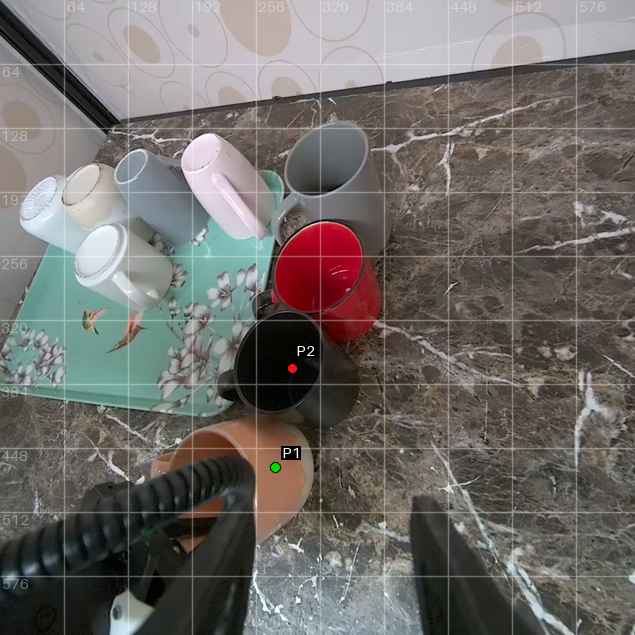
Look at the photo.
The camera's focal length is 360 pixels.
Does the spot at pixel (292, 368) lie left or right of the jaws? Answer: left
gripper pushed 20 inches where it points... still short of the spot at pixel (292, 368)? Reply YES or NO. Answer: NO
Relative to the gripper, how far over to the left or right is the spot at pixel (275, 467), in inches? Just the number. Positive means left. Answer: +1.6
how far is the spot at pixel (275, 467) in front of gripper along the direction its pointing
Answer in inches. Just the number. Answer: 5.3
